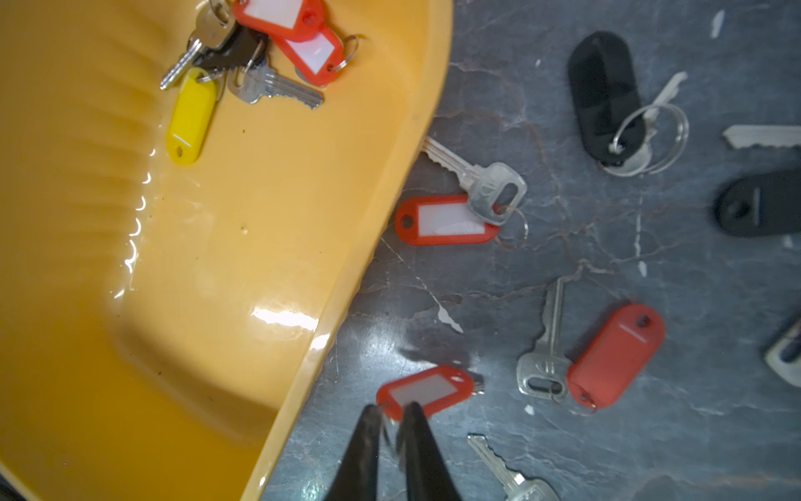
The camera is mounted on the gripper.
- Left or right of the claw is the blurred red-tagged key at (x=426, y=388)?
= right
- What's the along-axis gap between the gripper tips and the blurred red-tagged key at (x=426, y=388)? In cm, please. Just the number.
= 2.0
